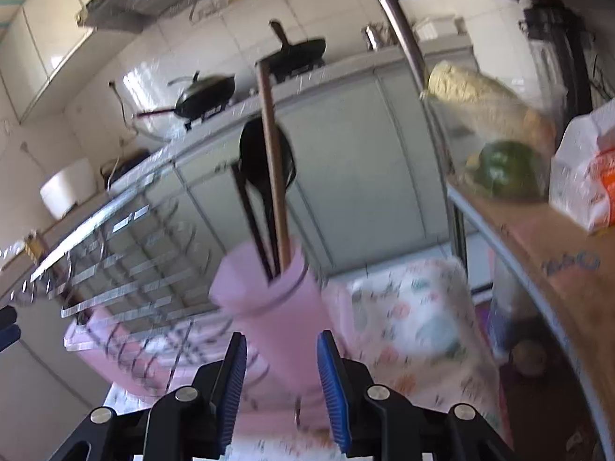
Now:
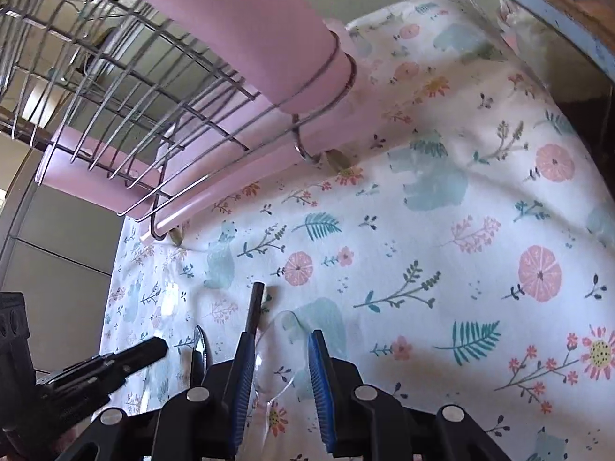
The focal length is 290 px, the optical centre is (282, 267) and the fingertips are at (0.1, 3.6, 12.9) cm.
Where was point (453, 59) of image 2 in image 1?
[426, 356]
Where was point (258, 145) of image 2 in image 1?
[266, 409]
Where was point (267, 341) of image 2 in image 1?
out of view
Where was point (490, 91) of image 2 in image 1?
[443, 394]
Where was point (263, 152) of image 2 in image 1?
[269, 414]
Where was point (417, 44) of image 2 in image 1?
[403, 328]
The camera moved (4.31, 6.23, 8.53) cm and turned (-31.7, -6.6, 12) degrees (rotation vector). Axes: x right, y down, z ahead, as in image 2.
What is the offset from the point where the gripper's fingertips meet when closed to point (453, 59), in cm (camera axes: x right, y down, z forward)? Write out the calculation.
Same point in image 1: (426, 356)
Lens distortion: too large to triangulate
Estimated depth ≈ 13.1 cm
Right of the camera ≈ 11.5 cm
Down from the camera ≈ -14.1 cm
Offset = (right, down, depth) - fingertips = (11.5, -14.1, 13.1) - (0.1, 3.6, 12.9) = (11.4, -17.7, 0.2) cm
Between the fingers? no
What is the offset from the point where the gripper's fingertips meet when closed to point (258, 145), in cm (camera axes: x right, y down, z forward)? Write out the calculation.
Same point in image 1: (266, 409)
Lens distortion: too large to triangulate
Estimated depth ≈ 18.2 cm
Right of the camera ≈ -1.7 cm
Down from the camera ≈ -8.3 cm
Offset = (right, down, depth) - fingertips = (-1.7, -8.3, 18.2) - (0.1, 3.6, 12.9) = (-1.8, -11.9, 5.3) cm
Between the fingers? no
